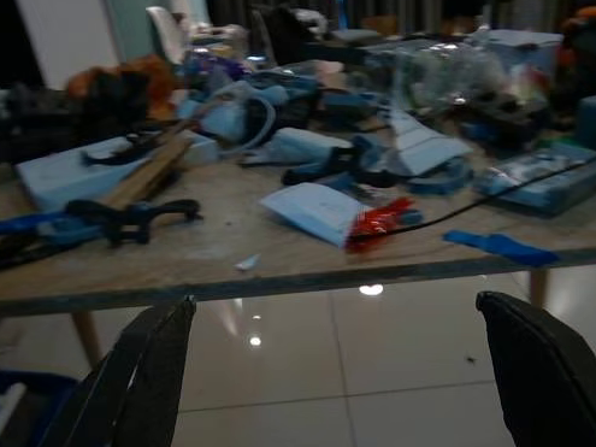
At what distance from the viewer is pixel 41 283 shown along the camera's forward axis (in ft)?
1.05

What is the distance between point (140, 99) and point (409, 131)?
1.124 ft

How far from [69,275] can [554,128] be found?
0.43m

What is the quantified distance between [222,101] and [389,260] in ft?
1.04

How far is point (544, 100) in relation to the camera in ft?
1.69

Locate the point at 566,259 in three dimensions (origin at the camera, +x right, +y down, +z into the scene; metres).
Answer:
(0.164, 0.022, 0.298)

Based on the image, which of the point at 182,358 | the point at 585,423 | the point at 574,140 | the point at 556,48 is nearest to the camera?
the point at 585,423

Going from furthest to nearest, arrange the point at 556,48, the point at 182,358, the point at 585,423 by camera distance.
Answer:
the point at 556,48, the point at 182,358, the point at 585,423

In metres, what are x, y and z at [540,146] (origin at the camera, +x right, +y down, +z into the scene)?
(0.217, -0.069, 0.439)

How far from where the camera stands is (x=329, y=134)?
1.811 ft

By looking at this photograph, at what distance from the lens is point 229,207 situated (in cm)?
40.3

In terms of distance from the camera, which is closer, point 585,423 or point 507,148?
point 585,423

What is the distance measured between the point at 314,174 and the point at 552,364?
0.35 meters

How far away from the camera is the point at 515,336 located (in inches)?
3.56

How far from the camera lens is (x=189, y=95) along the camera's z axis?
0.71 m

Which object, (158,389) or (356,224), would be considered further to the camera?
(356,224)

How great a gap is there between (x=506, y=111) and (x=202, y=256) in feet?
1.10

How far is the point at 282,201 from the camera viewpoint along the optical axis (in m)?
0.38

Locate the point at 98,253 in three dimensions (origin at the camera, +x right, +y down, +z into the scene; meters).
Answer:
(-0.143, 0.021, 0.349)

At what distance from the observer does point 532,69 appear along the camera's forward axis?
22.57 inches

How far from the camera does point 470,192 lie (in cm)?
38.5

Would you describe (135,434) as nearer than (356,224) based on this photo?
Yes

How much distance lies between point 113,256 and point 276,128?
236mm
